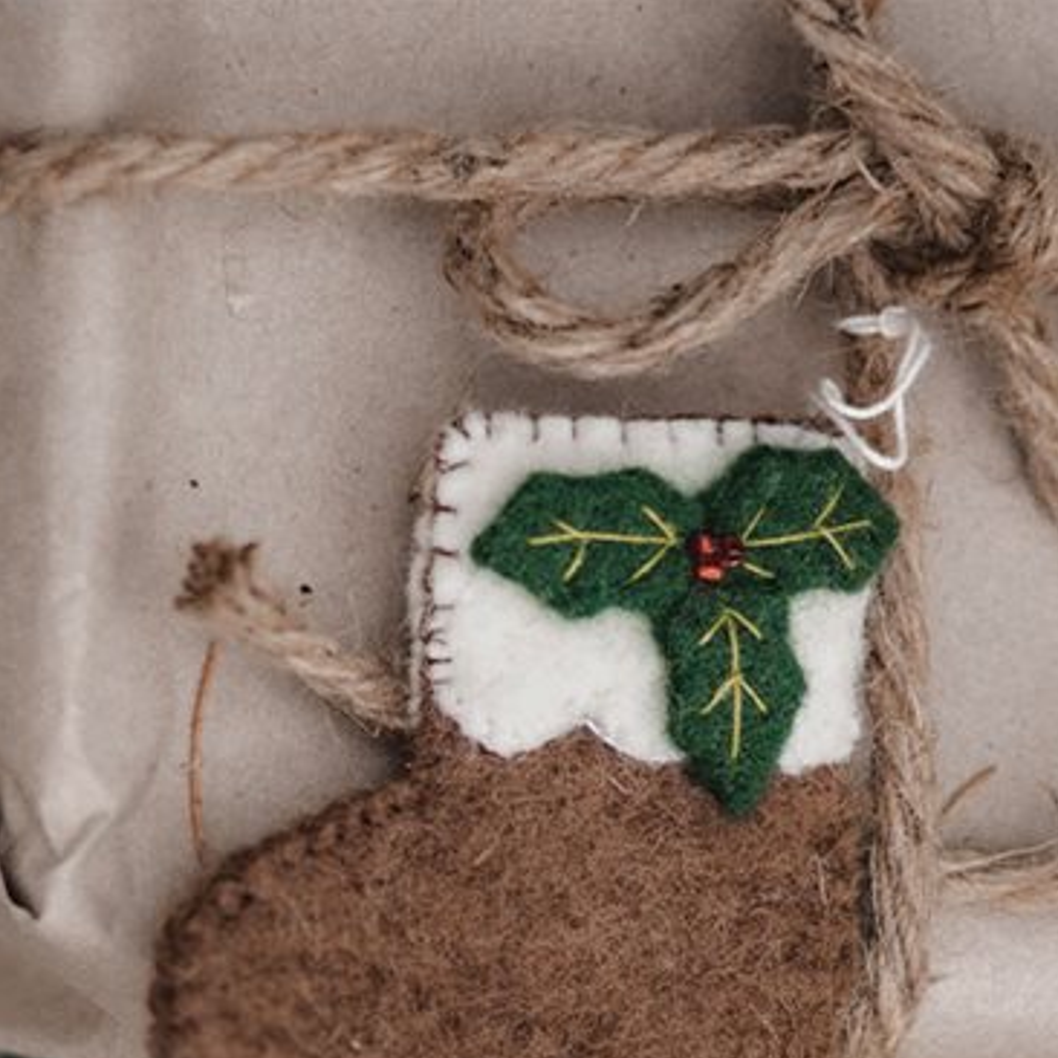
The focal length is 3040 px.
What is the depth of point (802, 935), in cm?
27.2
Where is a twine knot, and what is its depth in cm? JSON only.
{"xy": [1001, 238], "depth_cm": 26.1}
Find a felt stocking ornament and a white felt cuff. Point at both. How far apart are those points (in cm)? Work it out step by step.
Felt stocking ornament: at (565, 854), depth ≈ 26.6 cm
White felt cuff: at (608, 651), depth ≈ 26.3 cm
Offset across the image ≈ 1.8 cm
Depth offset = 26.6 - 26.3 = 0.3 cm
Straight-line distance = √(offset across the image² + depth offset²) = √(1.8² + 0.3²) = 1.8 cm
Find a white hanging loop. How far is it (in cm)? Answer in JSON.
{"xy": [891, 400], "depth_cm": 26.8}
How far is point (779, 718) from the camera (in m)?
0.27
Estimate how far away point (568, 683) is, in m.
0.26
